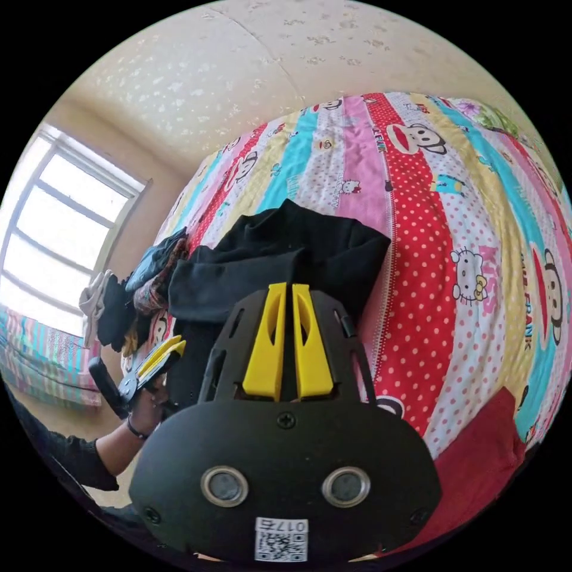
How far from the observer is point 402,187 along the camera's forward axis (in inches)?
9.66

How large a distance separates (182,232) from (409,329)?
0.769m

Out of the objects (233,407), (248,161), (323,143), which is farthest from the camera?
(248,161)

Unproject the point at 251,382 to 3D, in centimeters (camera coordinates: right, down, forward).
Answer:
(-1.3, 3.7, 6.1)

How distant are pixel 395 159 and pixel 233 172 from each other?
64.0 cm

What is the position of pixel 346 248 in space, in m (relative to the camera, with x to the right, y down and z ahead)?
(0.098, -0.068, 0.248)

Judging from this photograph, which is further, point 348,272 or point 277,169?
point 277,169

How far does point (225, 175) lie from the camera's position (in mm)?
651

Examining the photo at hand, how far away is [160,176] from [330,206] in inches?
66.42

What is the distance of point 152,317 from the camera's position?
0.570 metres

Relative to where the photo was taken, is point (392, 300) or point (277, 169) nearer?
point (392, 300)

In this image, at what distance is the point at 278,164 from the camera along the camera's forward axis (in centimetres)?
46.2

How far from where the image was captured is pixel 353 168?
32.7 cm

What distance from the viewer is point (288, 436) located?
0.132 feet

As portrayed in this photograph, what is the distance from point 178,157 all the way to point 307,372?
178.5 cm

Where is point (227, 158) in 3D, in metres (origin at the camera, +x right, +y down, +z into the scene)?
(-0.328, -0.767, 0.747)

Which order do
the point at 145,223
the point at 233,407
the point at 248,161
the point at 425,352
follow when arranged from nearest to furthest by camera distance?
the point at 233,407 → the point at 425,352 → the point at 248,161 → the point at 145,223

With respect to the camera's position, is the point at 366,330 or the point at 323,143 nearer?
the point at 366,330

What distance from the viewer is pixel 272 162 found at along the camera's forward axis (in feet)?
1.578

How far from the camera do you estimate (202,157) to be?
1.015 meters

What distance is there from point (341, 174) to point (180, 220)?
2.729 ft

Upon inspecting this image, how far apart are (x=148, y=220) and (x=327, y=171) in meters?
1.491

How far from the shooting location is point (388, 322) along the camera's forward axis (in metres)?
0.206
